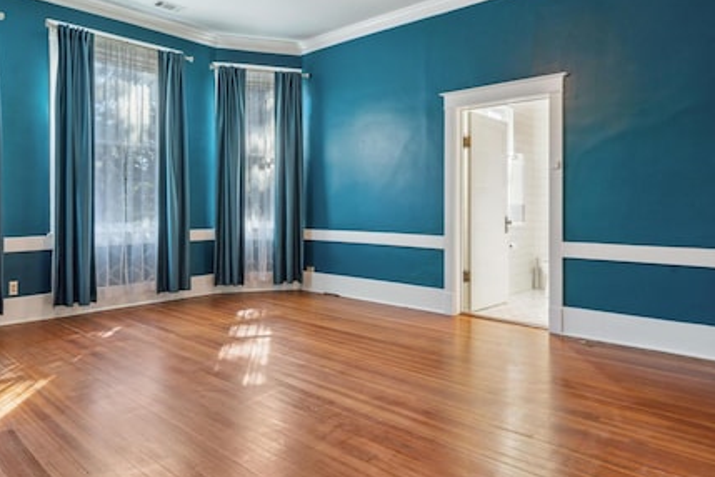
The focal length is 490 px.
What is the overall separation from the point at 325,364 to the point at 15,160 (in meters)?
3.35

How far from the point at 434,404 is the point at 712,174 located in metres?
2.63

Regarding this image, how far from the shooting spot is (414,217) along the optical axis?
5.36m

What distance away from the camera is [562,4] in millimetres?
4262

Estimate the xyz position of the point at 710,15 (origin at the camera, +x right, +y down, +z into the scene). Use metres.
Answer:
(2.49, -1.59, 3.64)

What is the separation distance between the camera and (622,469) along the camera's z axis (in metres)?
2.26

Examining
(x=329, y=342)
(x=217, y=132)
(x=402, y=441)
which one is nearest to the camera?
(x=402, y=441)

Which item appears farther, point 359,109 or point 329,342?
point 359,109

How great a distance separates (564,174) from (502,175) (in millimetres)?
1415

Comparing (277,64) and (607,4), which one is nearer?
(607,4)

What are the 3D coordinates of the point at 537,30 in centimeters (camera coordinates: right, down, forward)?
(157, -184, 440)

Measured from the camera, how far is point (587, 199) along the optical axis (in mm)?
4253

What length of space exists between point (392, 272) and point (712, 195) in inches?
114

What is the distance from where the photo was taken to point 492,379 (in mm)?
3317

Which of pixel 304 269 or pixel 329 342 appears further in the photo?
pixel 304 269

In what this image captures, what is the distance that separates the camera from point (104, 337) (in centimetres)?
400

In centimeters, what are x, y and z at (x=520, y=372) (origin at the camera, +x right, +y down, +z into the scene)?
(106, 88, 346)

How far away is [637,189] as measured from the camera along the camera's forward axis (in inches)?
158

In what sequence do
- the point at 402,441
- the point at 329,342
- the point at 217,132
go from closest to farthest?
the point at 402,441, the point at 329,342, the point at 217,132

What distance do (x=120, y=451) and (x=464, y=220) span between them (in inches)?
149

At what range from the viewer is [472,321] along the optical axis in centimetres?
490

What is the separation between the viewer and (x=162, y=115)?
5.22m

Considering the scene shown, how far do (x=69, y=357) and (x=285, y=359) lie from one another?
156 centimetres
